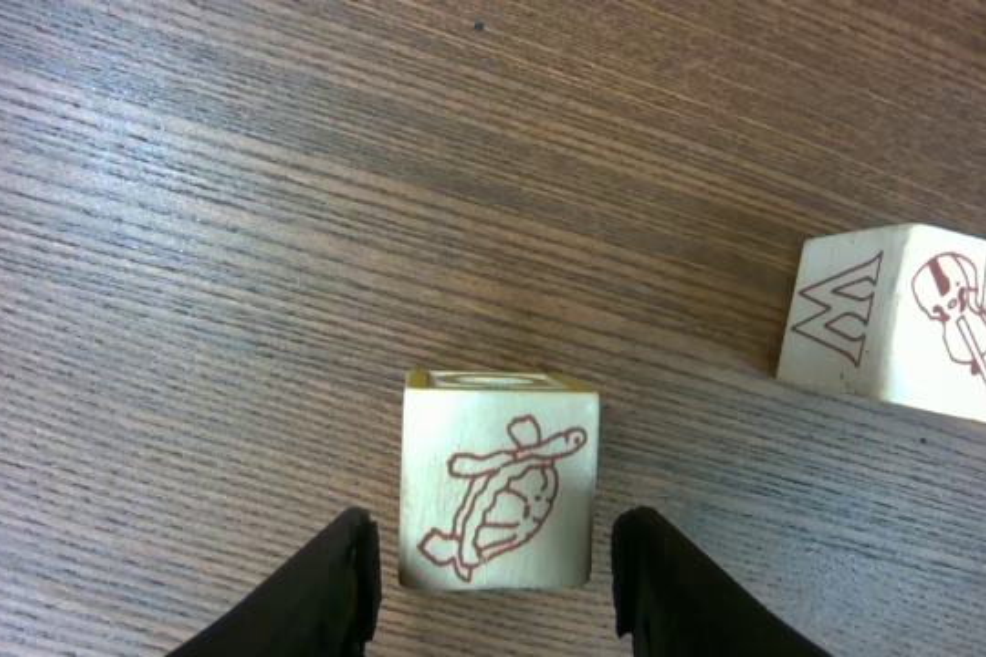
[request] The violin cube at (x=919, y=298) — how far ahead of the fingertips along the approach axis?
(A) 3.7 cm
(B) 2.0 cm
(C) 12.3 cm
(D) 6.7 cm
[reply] (B) 2.0 cm
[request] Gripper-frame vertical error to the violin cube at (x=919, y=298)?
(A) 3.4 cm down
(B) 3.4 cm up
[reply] (B) 3.4 cm up
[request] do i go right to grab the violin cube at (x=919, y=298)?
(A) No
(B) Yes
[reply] (B) Yes
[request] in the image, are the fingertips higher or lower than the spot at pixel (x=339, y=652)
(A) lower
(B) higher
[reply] (B) higher
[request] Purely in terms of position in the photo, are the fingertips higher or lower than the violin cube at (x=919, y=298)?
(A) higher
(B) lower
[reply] (B) lower
